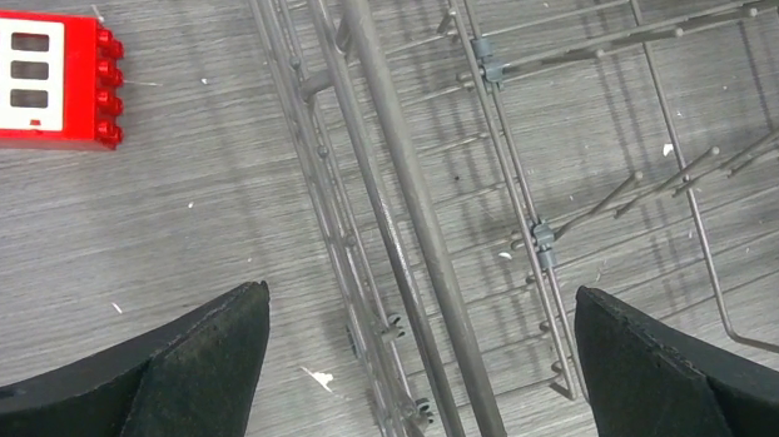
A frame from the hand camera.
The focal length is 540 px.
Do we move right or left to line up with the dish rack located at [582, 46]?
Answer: Pretty sure it's right.
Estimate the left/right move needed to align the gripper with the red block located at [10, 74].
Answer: My estimate is 20.3 centimetres to the left.
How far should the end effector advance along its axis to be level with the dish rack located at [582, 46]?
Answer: Close to 24.9 centimetres.
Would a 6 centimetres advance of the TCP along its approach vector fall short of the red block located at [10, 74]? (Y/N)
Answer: Y
